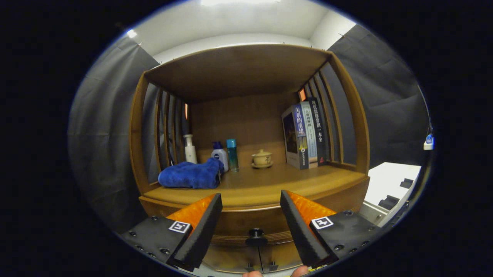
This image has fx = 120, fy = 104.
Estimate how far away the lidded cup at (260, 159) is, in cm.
49.9
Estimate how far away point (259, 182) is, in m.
0.312
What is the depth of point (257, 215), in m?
0.156
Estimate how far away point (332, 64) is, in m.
0.227
